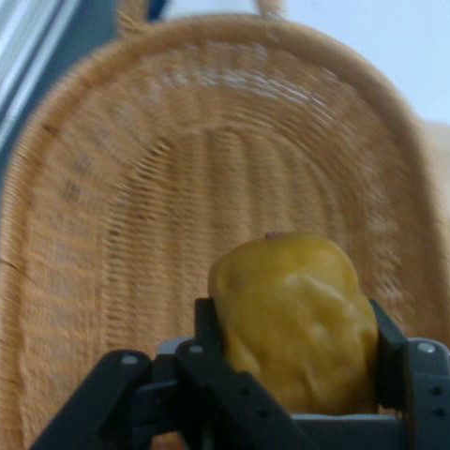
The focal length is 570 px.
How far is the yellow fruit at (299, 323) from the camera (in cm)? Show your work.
Physical span ~ 4.2 cm
Edge pixels: (218, 323), (377, 323)
Apparent span = 377 - 218 = 159 px
Depth = focal length * physical span / apparent span = 570 * 4.2 / 159 = 15.1 cm
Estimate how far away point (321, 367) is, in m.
0.144
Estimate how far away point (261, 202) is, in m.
0.412
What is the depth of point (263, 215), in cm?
40.8
